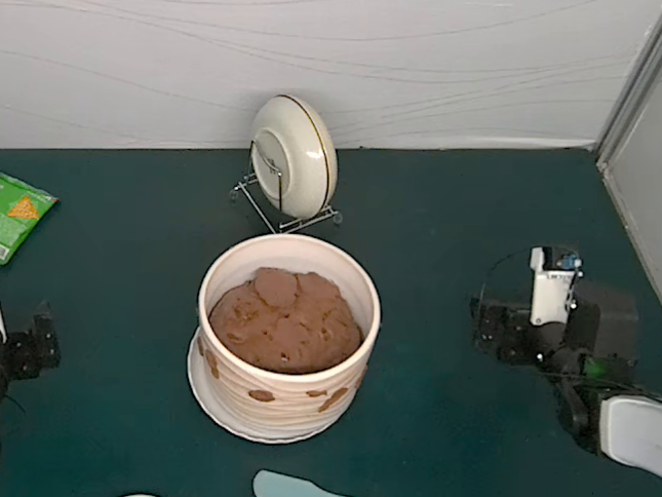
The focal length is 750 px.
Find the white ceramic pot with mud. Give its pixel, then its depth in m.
(285, 338), 0.890 m
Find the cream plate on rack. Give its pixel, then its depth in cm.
(294, 162), 101.2 cm
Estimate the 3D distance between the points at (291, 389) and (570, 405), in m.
0.272
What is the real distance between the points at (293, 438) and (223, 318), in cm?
16.4
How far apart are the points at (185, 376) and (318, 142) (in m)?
0.352
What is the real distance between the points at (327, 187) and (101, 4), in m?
0.423
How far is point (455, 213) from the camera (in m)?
1.164
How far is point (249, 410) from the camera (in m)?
0.865
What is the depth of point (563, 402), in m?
0.724
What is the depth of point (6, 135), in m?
1.231
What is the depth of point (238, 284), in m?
0.940
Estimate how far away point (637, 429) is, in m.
0.632
